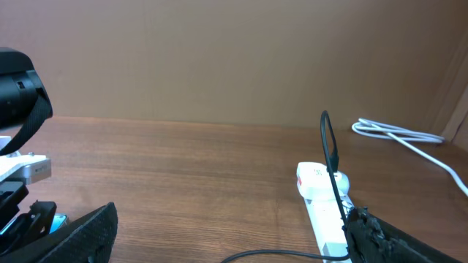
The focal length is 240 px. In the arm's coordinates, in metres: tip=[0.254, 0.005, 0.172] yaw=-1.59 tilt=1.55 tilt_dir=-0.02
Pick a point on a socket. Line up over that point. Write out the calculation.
Socket: at (322, 208)
Spot straight below the gripper: below the picture
Offset right in the picture: about 0.133 m
Offset up in the picture: about 0.184 m
Picture right, in the arm's axes = (cos(yaw), sin(yaw)) = (cos(-1.59), sin(-1.59)) = (-0.019, -1.000)
Picture up, in the arm's axes = (-sin(yaw), cos(yaw)) = (1.000, -0.019)
Move = offset right * picture right + offset up * picture up = 0.133 * (-0.019, -1.000) + 0.184 * (1.000, -0.019) = (0.181, -0.136) m
Goal = tip + move = (0.254, 0.005) + (0.181, -0.136) = (0.435, -0.131) m
Distance to move = sqrt(0.181^2 + (-0.136)^2) = 0.226 m
Lined up before the move (within 0.02 m)? 0.226 >= 0.02, so no
